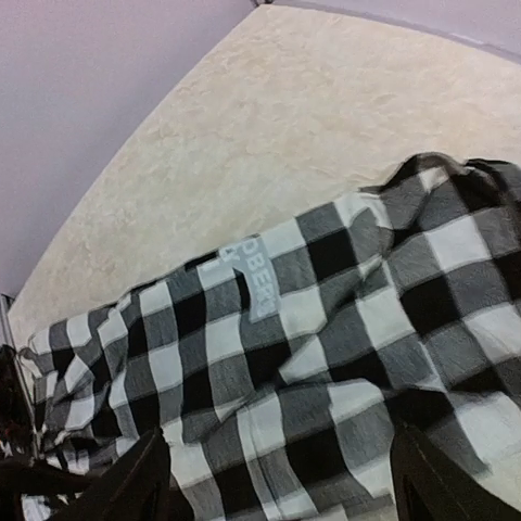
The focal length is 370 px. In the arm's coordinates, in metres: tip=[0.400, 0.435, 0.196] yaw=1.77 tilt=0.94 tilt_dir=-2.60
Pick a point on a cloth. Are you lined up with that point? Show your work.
Cloth: pixel (430, 304)
Where the gripper would land if lowered vertically: (377, 426)
Error right in the picture ~ 0.043 m
Error up in the picture ~ 0.084 m
Picture right, in the arm's axes = (cos(yaw), sin(yaw)) = (cos(1.77), sin(1.77)) = (-0.198, 0.980)
Picture up, in the arm's axes = (-sin(yaw), cos(yaw)) = (-0.980, -0.198)
Move = error right * picture right + error up * picture up = 0.043 * (-0.198, 0.980) + 0.084 * (-0.980, -0.198) = (-0.091, 0.026) m
Goal = tip + move = (0.400, 0.435) + (-0.091, 0.026) = (0.309, 0.461) m
Length of the move = sqrt((-0.091)**2 + 0.026**2) = 0.095 m
Lined up (within 0.02 m)? 0.095 >= 0.02, so no
